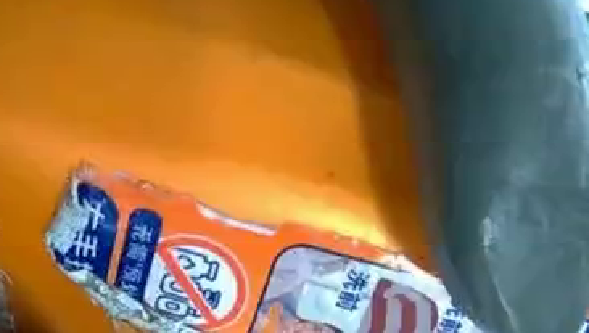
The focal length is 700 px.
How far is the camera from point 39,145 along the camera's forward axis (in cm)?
8.3

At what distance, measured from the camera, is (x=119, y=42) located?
3.37 inches

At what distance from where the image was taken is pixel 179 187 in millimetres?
84

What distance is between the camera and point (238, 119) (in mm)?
86

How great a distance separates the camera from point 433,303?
0.089 meters

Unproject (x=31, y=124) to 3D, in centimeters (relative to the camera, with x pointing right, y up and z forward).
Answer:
(-3.3, 0.5, 8.3)

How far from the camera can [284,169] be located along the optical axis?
0.281ft

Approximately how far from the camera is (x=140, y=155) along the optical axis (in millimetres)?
83

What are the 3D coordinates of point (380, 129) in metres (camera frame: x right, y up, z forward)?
(0.010, 0.004, 0.088)

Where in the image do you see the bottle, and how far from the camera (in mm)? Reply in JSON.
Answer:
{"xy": [187, 131], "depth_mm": 85}

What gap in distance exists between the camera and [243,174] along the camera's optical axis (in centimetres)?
8.5
